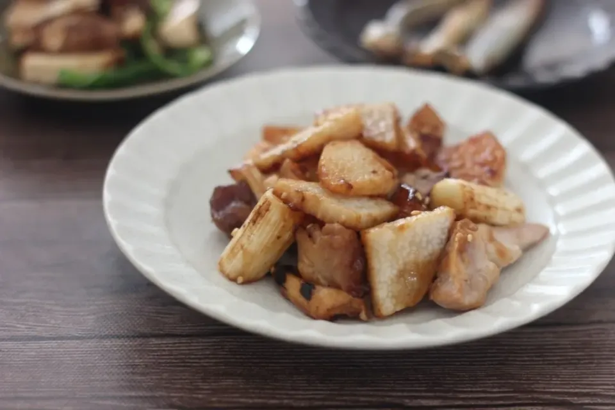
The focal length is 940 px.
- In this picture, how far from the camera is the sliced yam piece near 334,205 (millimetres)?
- around 397 millimetres
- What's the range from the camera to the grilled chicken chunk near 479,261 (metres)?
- around 0.399 metres
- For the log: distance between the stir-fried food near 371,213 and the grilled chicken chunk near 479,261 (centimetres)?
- around 5.0 centimetres
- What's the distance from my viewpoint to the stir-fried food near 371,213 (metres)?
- around 0.401 metres
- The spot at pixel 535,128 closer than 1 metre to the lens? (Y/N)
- Y
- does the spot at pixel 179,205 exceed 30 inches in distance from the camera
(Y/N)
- N
